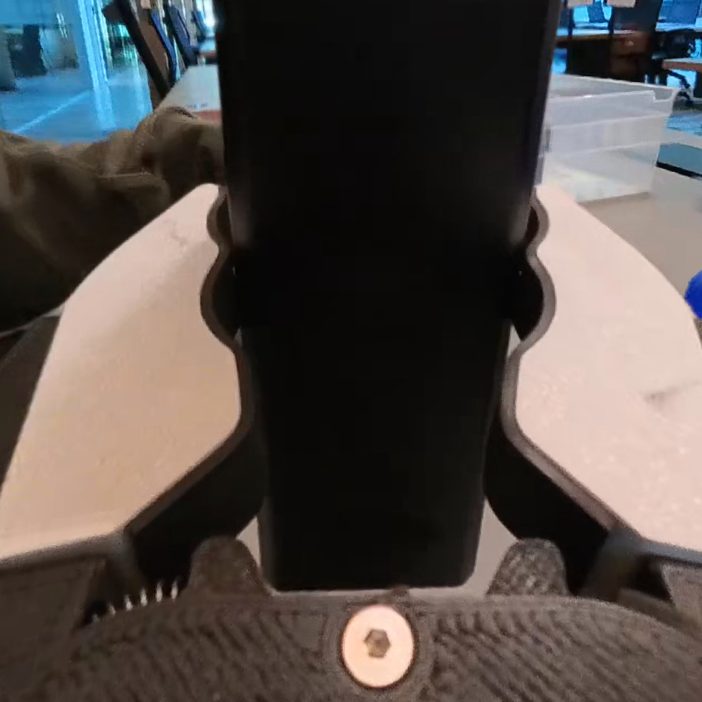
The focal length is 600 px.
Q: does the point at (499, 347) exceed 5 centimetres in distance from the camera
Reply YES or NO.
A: YES
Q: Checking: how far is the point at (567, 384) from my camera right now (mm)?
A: 81 millimetres
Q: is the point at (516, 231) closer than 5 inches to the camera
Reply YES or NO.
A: YES
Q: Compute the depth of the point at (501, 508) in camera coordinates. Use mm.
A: 83 millimetres
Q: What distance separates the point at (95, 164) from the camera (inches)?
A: 14.9 inches
